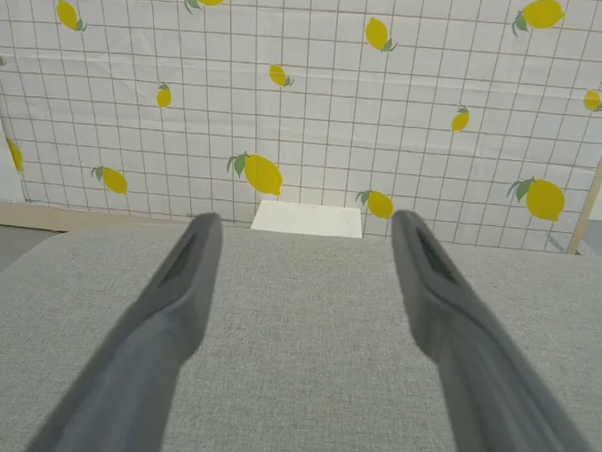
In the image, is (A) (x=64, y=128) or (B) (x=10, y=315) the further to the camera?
(A) (x=64, y=128)

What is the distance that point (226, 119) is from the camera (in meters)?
0.885

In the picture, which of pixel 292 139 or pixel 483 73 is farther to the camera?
pixel 292 139

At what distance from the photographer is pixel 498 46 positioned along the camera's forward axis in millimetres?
777

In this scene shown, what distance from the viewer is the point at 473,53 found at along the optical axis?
2.579ft

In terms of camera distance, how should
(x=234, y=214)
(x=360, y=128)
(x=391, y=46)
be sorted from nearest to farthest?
1. (x=391, y=46)
2. (x=360, y=128)
3. (x=234, y=214)

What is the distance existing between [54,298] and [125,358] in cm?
32.4

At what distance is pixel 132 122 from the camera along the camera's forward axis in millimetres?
907

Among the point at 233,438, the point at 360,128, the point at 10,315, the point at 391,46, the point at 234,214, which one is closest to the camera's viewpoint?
the point at 233,438

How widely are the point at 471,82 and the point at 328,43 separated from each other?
0.277 meters

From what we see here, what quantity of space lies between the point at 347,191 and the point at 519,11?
1.502 ft

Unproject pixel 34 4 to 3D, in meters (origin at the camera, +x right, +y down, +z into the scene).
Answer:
(-0.518, -0.429, 0.799)

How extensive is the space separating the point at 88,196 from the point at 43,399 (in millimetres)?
844

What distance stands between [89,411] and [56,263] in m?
0.382

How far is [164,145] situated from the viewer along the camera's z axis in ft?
3.041

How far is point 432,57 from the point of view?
2.608ft

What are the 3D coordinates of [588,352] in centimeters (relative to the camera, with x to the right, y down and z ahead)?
(19.4, 8.6, 30.6)

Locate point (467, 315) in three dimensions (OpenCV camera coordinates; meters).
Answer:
(0.034, 0.018, 0.093)

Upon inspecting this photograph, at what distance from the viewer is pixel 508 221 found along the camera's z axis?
0.942 meters

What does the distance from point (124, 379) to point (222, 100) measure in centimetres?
85.4

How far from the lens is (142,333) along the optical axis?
0.078 m

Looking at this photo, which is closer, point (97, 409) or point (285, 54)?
point (97, 409)

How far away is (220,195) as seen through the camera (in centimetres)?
97.8
